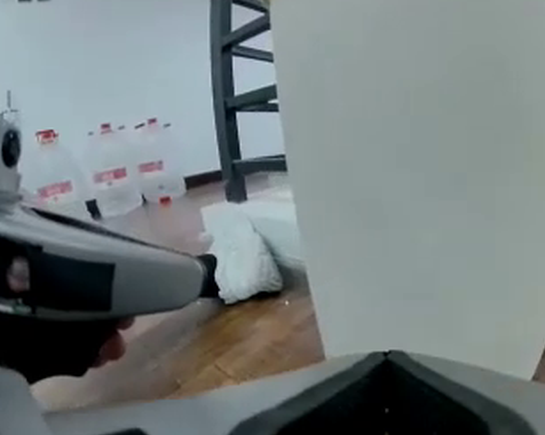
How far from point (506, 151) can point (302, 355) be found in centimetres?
33.4

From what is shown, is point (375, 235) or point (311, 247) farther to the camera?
point (311, 247)

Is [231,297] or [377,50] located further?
[231,297]

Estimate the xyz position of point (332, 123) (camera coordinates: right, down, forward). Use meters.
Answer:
(0.029, -0.050, 0.136)

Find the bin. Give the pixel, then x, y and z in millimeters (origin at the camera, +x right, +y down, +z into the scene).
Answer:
(434,110), at (66, -48, 97)

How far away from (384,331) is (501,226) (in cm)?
10.0

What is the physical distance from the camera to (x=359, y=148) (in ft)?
0.42

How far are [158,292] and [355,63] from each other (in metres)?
0.14

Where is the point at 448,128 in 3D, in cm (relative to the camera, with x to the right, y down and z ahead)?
(7.2, -4.0, 9.5)

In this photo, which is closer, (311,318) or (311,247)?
(311,247)

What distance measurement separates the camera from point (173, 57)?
75.11 inches

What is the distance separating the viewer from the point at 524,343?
0.319ft

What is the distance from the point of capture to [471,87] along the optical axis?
3.28 inches

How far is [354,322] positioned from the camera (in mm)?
169

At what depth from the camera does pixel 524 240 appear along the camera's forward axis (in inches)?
3.34

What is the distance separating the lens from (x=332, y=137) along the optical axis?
138mm

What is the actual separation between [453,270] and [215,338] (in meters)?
0.39

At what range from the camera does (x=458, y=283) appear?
0.11 m
